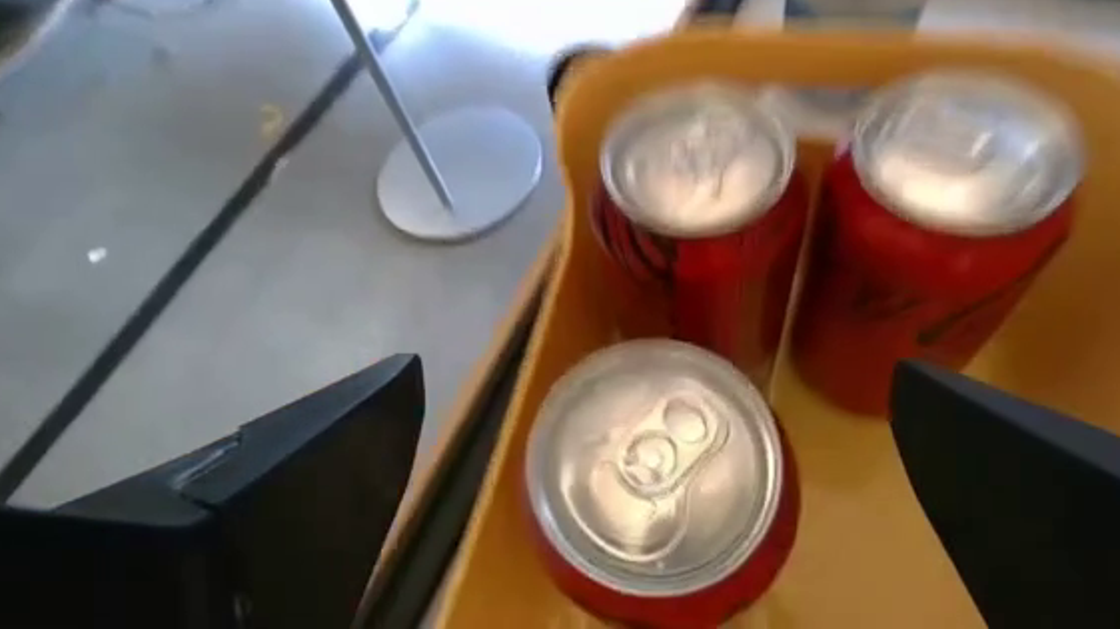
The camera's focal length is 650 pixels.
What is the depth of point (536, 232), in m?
1.41
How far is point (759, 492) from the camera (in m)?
0.13
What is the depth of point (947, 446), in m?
0.09
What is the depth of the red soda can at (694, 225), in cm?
18.9
